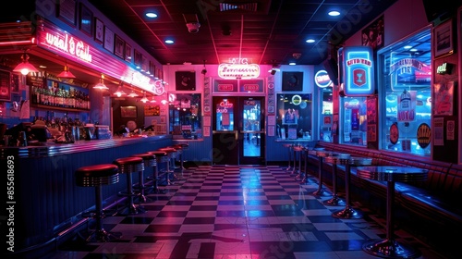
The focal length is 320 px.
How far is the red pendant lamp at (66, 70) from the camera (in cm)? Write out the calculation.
Edges: (56, 76), (75, 76)
Physical size ≈ 29.1 cm
Size in pixels = 75 − 56 = 19 px
Depth = focal length × physical size ÷ size in pixels = 320 × 29.1 ÷ 19 = 490.1 cm
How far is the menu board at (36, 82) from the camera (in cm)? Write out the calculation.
Edges: (26, 80), (46, 83)
Physical size ≈ 41.0 cm
Size in pixels = √((46 − 26)² + (83 − 80)²) = 20 px
Depth = focal length × physical size ÷ size in pixels = 320 × 41.0 ÷ 20 = 656.0 cm
